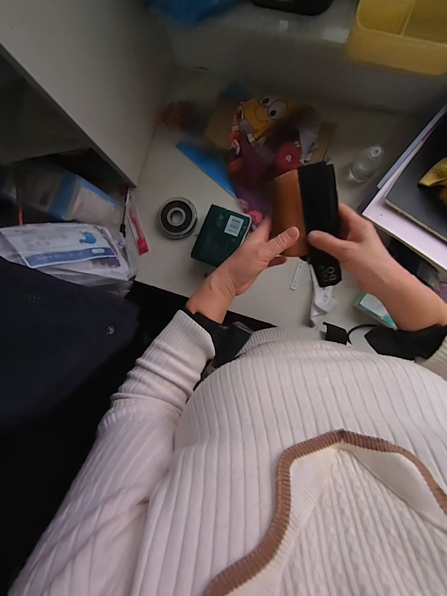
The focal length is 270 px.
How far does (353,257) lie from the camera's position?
348 mm

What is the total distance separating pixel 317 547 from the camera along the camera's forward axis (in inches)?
5.87

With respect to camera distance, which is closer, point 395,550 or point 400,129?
point 395,550

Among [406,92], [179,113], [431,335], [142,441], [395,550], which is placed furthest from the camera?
[179,113]

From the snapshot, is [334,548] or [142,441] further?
[142,441]

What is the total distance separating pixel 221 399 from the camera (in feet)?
0.81

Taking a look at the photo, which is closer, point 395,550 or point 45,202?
point 395,550

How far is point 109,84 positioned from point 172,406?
582 millimetres

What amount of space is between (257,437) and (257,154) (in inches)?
21.08

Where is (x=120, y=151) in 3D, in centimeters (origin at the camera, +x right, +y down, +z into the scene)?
(-21.5, -30.7, 57.0)

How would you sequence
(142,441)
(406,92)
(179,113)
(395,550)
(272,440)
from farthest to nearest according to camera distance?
(179,113) > (406,92) > (142,441) > (272,440) > (395,550)

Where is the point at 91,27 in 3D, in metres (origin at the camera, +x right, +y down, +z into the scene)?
(-0.219, -0.449, 0.454)

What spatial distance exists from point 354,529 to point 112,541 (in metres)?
0.14

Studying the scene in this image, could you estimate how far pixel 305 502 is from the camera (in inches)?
6.55

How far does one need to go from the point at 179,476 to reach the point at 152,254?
505 millimetres

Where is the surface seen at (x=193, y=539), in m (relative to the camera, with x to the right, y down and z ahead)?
(-0.017, 0.134, 0.152)

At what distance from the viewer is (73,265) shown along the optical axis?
36.7cm

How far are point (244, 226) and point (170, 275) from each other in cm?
19.9

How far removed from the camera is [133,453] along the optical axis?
0.756ft

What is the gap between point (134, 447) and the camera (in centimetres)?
23.8

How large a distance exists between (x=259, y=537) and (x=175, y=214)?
575 millimetres

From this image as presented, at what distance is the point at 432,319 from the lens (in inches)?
12.78

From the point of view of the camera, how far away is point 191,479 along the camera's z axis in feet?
0.59
